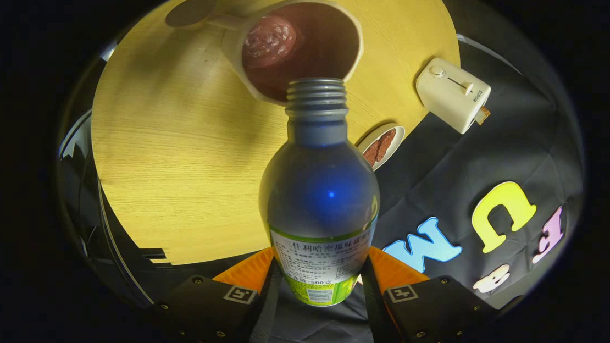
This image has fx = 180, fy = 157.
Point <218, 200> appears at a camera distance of 37 cm.
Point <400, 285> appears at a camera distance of 7 cm.
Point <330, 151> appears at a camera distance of 8 cm.
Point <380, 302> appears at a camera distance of 6 cm.
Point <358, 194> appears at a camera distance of 8 cm.
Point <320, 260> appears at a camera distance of 8 cm.
